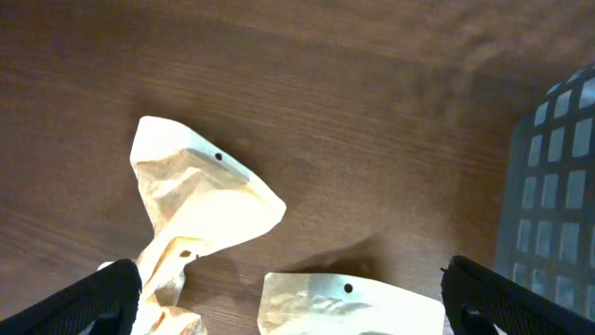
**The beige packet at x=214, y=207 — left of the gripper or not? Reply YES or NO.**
YES

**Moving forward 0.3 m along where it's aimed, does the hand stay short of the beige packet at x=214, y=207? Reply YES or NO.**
NO

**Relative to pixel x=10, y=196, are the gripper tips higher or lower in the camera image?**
lower

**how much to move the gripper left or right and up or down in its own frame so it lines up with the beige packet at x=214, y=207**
left: 0.069 m, down: 0.067 m

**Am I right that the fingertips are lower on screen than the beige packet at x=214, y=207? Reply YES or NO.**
YES

